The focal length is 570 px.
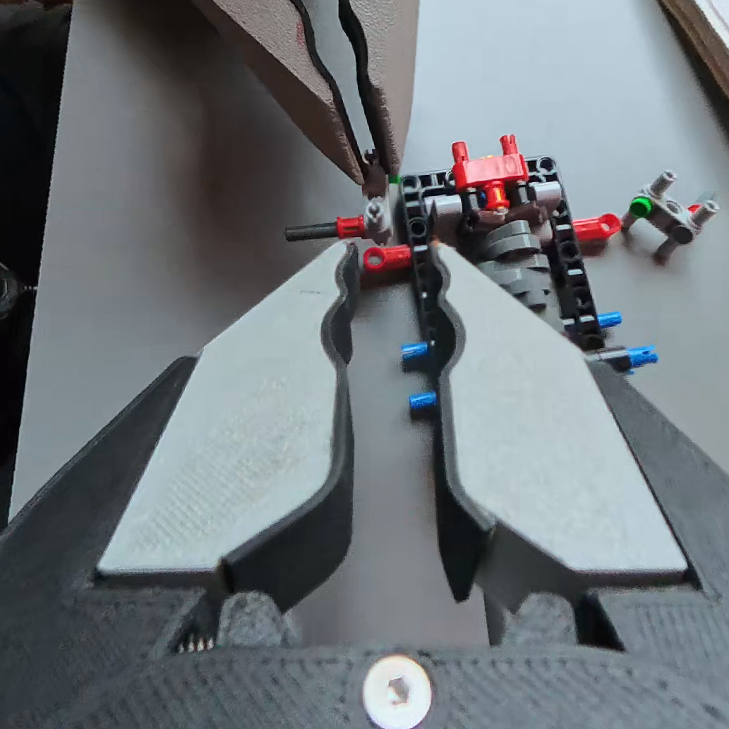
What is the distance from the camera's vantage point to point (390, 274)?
0.193 m

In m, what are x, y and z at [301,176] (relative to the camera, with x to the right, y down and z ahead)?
(-0.022, -0.070, 0.201)

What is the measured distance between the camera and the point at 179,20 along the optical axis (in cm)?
21.5

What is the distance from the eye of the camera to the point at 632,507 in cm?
7.2

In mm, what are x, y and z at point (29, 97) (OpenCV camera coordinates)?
(-190, -155, 319)

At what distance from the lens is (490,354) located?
0.096 m

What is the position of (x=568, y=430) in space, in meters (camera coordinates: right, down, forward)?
(0.030, 0.009, 0.082)

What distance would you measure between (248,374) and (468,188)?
0.108 m

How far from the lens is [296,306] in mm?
108

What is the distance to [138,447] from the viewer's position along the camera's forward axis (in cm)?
8.2

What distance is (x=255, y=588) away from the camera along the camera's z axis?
7.0cm

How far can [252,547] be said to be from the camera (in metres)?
0.069

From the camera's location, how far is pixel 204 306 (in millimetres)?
193
